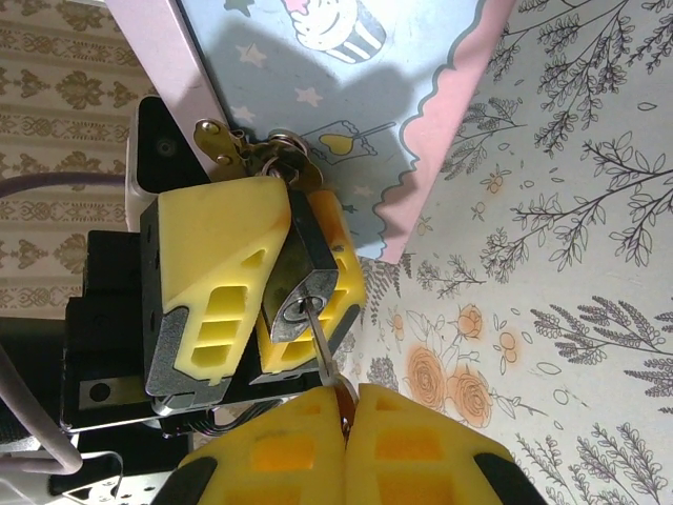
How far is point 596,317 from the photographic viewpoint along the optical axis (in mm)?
145

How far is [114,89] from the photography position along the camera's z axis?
28.43 inches

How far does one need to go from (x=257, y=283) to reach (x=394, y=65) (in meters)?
0.059

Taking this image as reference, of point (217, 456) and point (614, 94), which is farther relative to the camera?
point (614, 94)

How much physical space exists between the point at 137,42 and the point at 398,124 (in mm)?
58

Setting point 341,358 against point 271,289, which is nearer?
point 271,289

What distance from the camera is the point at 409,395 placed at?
0.262 m

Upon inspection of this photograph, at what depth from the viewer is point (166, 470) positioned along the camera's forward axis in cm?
23.2

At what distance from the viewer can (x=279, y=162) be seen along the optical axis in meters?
0.111

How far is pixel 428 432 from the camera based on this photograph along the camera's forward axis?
0.232 feet

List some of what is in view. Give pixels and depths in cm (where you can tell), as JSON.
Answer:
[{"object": "key", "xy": [323, 341]}, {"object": "padlock", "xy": [300, 278], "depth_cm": 9.7}]

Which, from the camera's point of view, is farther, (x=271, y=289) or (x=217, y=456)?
(x=271, y=289)

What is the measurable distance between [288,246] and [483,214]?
129mm

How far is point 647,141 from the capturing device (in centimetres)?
12.9

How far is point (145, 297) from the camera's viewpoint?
119mm

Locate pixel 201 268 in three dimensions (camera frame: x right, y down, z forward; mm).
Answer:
(-33, 4, 97)

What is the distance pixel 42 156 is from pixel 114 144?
0.110 meters

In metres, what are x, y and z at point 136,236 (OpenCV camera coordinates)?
(-0.076, -0.006, 0.153)
